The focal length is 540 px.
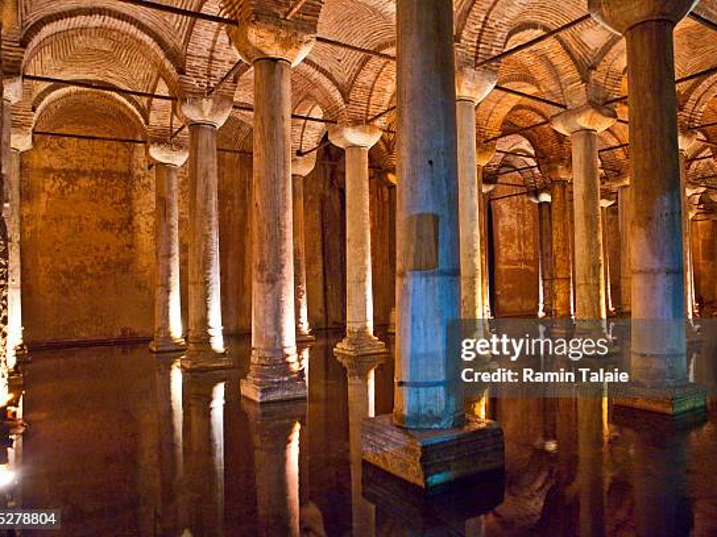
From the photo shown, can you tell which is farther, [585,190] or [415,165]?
[585,190]

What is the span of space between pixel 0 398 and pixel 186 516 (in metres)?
3.24

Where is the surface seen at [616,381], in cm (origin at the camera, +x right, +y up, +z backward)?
(405, -177, -835)

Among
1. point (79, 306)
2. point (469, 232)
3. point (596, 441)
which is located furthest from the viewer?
point (79, 306)

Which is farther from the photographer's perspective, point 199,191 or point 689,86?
point 689,86

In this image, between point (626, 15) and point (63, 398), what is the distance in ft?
30.4

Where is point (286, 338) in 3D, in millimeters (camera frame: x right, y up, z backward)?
(-982, -967, -7409)

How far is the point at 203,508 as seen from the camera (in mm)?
3818

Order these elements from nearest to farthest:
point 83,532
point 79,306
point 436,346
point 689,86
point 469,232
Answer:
point 83,532, point 436,346, point 469,232, point 689,86, point 79,306

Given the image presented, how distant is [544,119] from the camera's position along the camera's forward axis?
16813 mm

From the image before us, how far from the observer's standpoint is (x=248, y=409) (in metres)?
6.81

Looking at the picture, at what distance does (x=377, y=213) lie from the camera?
67.0 ft

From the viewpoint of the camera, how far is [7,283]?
550cm

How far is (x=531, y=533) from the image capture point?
3269 millimetres

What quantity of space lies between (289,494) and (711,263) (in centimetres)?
3394

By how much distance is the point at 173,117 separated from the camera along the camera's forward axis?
43.1ft

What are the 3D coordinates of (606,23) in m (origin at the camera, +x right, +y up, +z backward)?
(3.22, 3.19, -6.88)

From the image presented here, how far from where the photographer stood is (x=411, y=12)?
442cm

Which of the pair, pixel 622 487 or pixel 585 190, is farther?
pixel 585 190

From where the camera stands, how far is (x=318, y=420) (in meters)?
6.28

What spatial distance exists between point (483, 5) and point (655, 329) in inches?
231

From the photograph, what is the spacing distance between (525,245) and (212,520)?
22.6 m

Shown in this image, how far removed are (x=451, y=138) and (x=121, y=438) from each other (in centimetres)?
454
